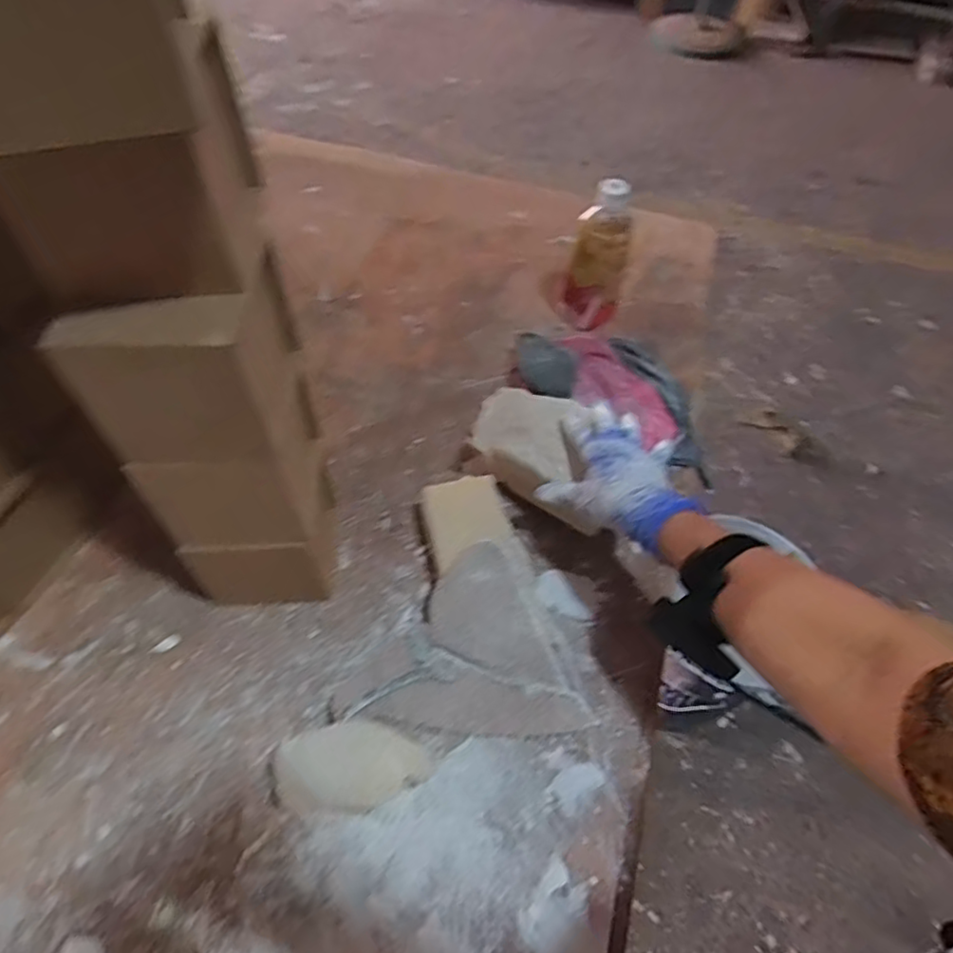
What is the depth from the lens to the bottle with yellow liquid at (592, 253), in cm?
79.2
